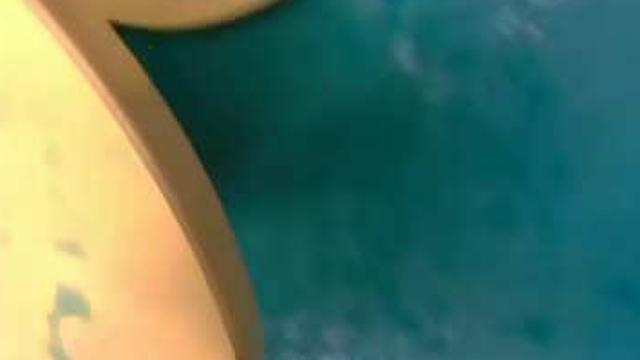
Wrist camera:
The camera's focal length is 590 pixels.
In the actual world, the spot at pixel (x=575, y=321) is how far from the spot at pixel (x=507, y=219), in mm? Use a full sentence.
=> A string stretched from the spot at pixel (x=575, y=321) to the spot at pixel (x=507, y=219) would measure 42 mm.
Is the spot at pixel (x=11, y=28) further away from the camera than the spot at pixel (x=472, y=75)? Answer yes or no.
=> no
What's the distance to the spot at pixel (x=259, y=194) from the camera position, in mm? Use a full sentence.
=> The z-distance from the camera to the spot at pixel (x=259, y=194) is 230 mm.
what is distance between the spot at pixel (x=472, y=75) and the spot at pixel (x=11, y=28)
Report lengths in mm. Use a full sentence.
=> The vector from the spot at pixel (x=472, y=75) to the spot at pixel (x=11, y=28) has a length of 154 mm.
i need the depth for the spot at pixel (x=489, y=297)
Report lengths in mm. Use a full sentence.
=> The z-distance from the camera to the spot at pixel (x=489, y=297) is 216 mm.
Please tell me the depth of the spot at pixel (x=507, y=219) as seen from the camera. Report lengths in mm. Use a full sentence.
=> The spot at pixel (x=507, y=219) appears at a camera distance of 210 mm.
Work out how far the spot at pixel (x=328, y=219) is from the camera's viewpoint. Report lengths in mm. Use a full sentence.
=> The distance from the camera to the spot at pixel (x=328, y=219) is 225 mm.
